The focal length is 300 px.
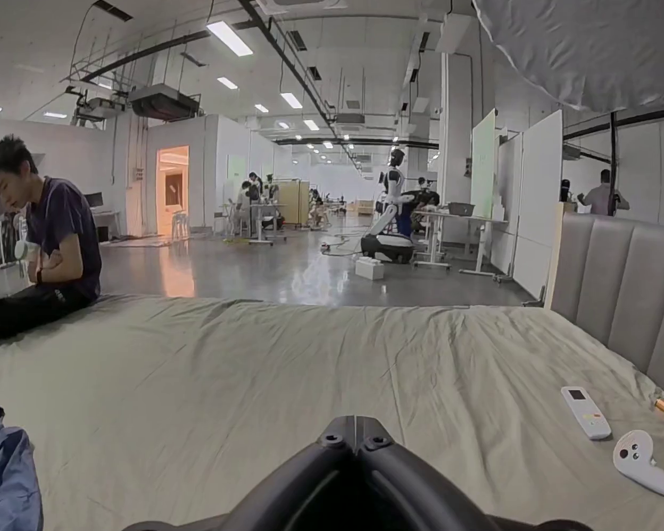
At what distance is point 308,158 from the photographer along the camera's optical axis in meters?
7.104

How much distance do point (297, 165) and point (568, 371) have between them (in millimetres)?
7315

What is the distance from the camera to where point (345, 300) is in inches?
101.59

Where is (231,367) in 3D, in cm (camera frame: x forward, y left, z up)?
(56.5, 20.5, -20.1)

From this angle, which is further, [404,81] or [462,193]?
[404,81]

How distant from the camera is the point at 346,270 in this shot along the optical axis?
3627 millimetres

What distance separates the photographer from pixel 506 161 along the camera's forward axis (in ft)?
10.781

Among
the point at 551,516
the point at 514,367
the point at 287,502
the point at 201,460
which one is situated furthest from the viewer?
the point at 514,367

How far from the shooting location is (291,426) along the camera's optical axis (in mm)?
404

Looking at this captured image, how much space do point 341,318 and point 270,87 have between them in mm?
7645

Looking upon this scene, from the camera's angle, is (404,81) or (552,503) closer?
(552,503)

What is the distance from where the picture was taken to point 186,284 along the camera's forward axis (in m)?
3.164

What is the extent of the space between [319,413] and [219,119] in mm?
7462

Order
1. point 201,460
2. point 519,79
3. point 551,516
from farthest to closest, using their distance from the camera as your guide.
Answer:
point 519,79 > point 201,460 > point 551,516

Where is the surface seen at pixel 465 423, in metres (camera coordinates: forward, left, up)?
(0.392, -0.204, -0.242)

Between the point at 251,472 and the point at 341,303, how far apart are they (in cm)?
218.2

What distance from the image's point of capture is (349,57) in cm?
609.2

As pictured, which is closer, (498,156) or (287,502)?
(287,502)

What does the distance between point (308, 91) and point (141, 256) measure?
5.151 metres

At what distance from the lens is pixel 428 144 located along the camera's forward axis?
6.551 m

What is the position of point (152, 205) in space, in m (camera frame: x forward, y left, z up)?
(6.628, 4.432, 1.534)

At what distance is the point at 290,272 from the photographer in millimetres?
3623

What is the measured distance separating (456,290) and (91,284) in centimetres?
288.7
